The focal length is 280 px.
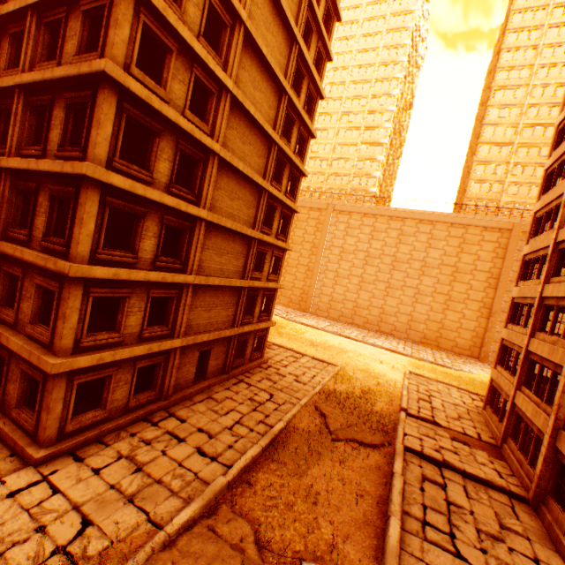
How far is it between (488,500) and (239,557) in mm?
10262

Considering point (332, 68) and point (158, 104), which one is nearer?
point (158, 104)

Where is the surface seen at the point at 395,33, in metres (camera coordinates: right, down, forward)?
(20.94, -46.24, 52.56)

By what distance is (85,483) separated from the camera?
8.73 meters

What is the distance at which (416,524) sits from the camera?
30.5 feet

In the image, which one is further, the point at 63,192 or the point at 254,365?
the point at 254,365

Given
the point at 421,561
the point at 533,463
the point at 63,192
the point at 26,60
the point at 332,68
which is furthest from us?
the point at 332,68

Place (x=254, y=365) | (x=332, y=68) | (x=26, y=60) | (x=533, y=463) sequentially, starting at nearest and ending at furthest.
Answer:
(x=26, y=60) → (x=533, y=463) → (x=254, y=365) → (x=332, y=68)

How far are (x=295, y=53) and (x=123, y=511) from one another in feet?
75.9

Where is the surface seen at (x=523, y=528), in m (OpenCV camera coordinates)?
(8.67, 8.83, 10.14)

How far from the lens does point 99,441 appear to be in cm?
1062

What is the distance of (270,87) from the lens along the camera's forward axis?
16234 millimetres

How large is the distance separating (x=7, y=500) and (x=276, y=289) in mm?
17258

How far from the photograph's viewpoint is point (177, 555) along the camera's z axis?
22.6 ft

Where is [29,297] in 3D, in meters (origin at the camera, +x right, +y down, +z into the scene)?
(-9.15, 0.53, 10.22)

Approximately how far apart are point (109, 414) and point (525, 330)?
72.3ft

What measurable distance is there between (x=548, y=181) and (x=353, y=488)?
2320 cm

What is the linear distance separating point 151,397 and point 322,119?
200 feet

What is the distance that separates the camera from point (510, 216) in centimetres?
4391

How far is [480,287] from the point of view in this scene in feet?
123

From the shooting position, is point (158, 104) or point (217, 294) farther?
point (217, 294)

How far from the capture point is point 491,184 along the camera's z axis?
4525 cm

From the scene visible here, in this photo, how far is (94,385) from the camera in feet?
44.8
